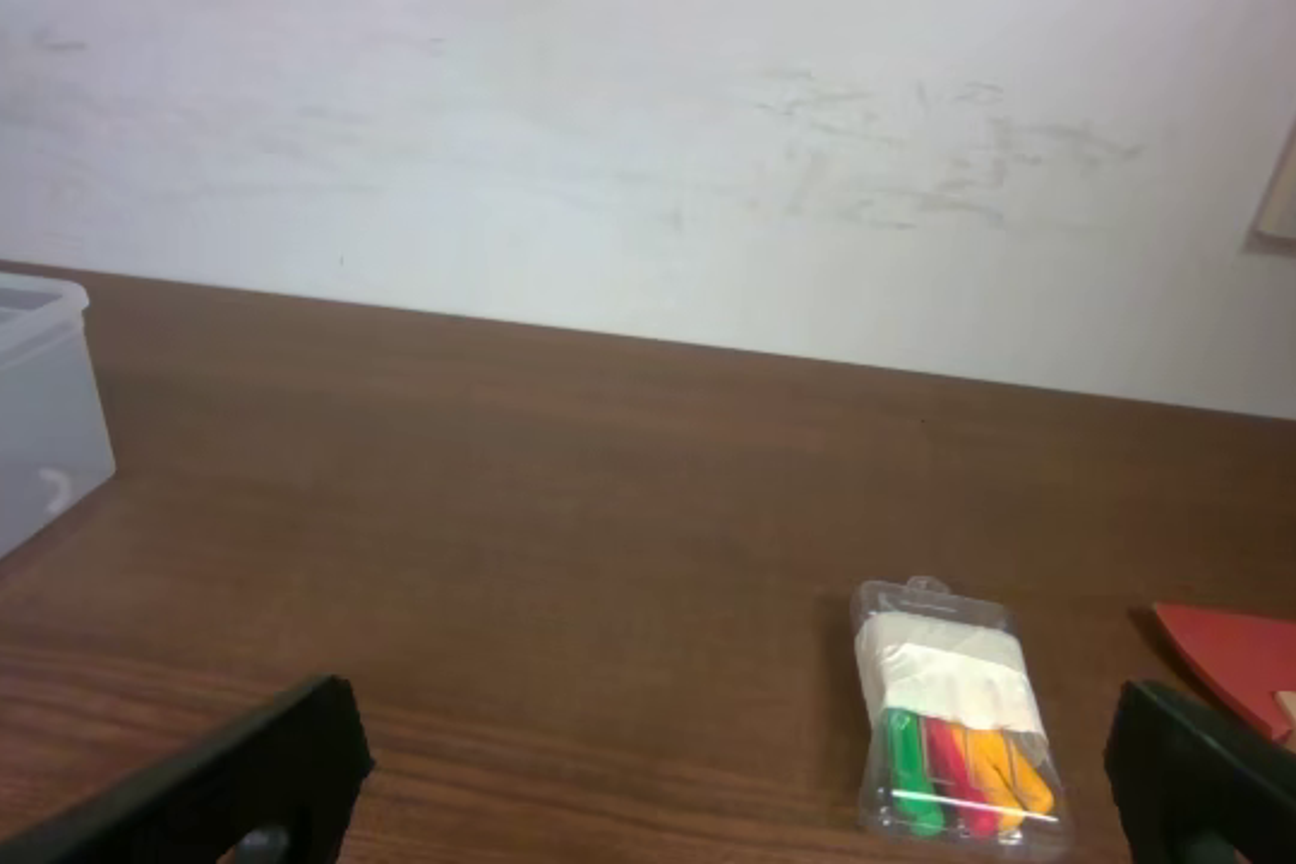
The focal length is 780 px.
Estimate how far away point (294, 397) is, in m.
0.491
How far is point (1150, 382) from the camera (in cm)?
62.0
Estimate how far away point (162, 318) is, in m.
0.575
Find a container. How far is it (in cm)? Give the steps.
Pixel: (39, 442)
Edge pixels: (40, 279), (40, 529)
Size in pixels = 529 − 279 = 250 px
Actual size ≈ 11.5 cm
Distance from the camera = focal length × actual size ÷ size in pixels = 780 × 11.5 ÷ 250 = 35.9 cm
